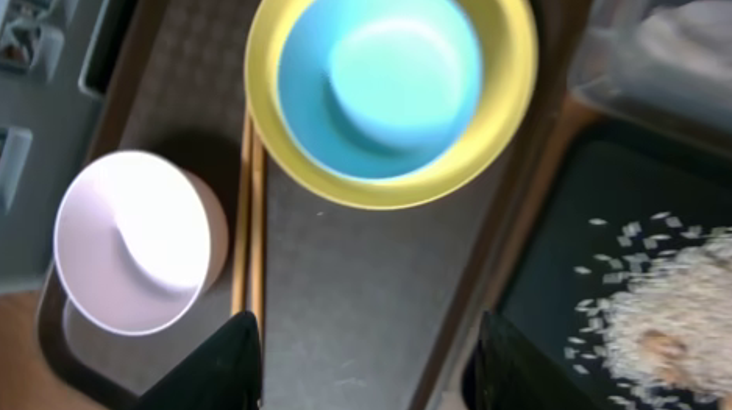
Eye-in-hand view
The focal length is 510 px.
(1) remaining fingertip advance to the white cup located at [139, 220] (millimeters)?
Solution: 248 millimeters
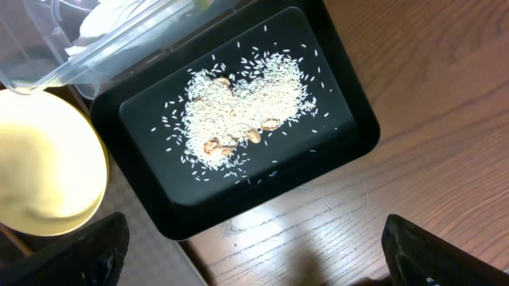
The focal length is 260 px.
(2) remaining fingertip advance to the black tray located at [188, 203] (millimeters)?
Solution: 197 millimeters
